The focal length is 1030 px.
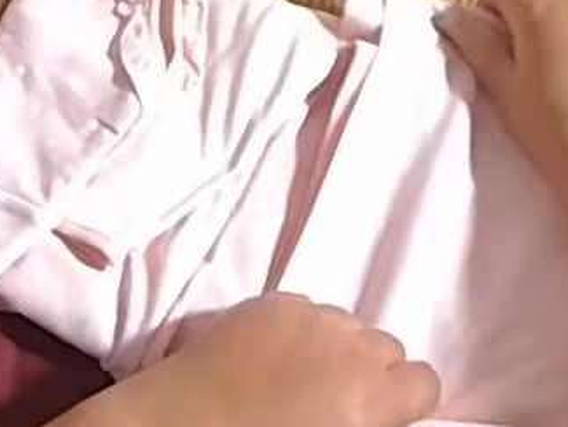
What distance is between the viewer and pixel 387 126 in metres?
0.541

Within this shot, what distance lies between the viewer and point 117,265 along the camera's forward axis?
0.488m

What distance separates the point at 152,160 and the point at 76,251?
0.061 m

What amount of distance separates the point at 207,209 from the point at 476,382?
0.492 feet

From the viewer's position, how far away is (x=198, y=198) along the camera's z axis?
0.510m

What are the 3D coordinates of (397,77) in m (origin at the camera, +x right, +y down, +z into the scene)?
(0.060, -0.072, 0.553)

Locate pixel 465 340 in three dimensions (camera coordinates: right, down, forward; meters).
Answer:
(0.085, 0.060, 0.505)

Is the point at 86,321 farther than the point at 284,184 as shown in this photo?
No

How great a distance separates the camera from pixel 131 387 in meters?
0.414

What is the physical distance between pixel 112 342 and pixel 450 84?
23.3 cm

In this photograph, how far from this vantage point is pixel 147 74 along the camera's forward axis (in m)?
0.521

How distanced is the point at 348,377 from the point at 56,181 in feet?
0.554

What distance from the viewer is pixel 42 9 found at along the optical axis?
53.4 cm

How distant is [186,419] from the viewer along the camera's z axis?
1.327 ft

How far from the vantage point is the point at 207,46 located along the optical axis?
545 mm

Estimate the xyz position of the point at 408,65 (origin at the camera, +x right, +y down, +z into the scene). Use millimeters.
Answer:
(66, -79, 557)

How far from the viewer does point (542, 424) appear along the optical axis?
46.8cm

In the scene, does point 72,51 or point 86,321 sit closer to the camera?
point 86,321

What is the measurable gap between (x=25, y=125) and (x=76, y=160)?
3.4cm

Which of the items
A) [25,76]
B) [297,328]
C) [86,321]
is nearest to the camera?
[297,328]

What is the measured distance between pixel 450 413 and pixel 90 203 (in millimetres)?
194

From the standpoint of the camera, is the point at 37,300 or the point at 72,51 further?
the point at 72,51

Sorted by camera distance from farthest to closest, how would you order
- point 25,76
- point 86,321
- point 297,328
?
point 25,76
point 86,321
point 297,328
